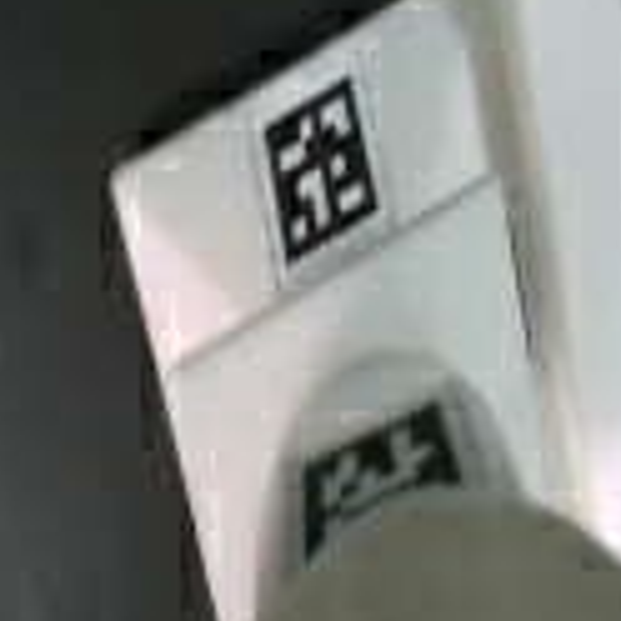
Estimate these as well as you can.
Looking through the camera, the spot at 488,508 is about 0.07 meters away.
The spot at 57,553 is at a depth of 0.20 meters.
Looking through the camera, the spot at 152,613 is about 0.20 meters away.
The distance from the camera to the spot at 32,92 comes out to 0.18 meters.
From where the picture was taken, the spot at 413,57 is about 0.17 meters away.
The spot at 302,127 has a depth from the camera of 0.17 meters.
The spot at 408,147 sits 0.16 meters from the camera.
